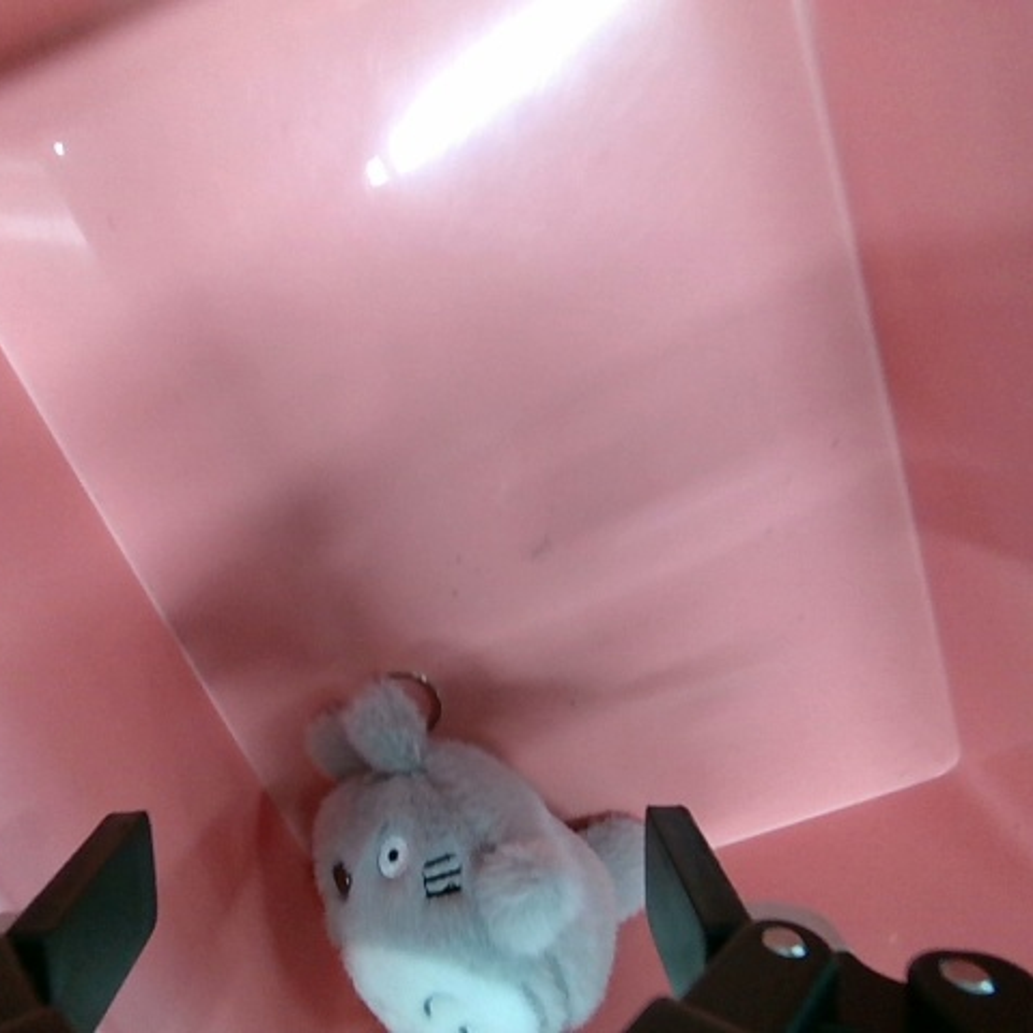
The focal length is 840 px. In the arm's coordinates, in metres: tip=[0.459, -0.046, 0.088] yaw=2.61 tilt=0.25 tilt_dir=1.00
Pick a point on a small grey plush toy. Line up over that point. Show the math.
Small grey plush toy: pixel (476, 913)
Spot straight below the gripper: (418, 608)
Error right in the picture: about 0.015 m
Error up in the picture: about -0.056 m
Picture right, in the arm's axes = (cos(yaw), sin(yaw)) = (cos(2.61), sin(2.61)) = (-0.862, 0.507)
Picture up, in the arm's axes = (-sin(yaw), cos(yaw)) = (-0.507, -0.862)
Move = error right * picture right + error up * picture up = 0.015 * (-0.862, 0.507) + (-0.056) * (-0.507, -0.862) = (0.015, 0.056) m
New position = tip + move = (0.459, -0.046) + (0.015, 0.056) = (0.474, 0.010) m
Length of the move = sqrt(0.015^2 + 0.056^2) = 0.058 m
Lined up before the move (within 0.02 m)? 0.058 >= 0.02, so no
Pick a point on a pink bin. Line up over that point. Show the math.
Pink bin: pixel (644, 371)
Spot straight below the gripper: (418, 608)
Error right in the picture: about 0.063 m
Error up in the picture: about 0.071 m
Picture right, in the arm's axes = (cos(yaw), sin(yaw)) = (cos(2.61), sin(2.61)) = (-0.862, 0.507)
Picture up, in the arm's axes = (-sin(yaw), cos(yaw)) = (-0.507, -0.862)
Move = error right * picture right + error up * picture up = 0.063 * (-0.862, 0.507) + 0.071 * (-0.507, -0.862) = (-0.090, -0.029) m
New position = tip + move = (0.459, -0.046) + (-0.090, -0.029) = (0.369, -0.075) m
Length of the move = sqrt((-0.090)^2 + (-0.029)^2) = 0.095 m
Lined up before the move (within 0.02 m)? 0.095 >= 0.02, so no
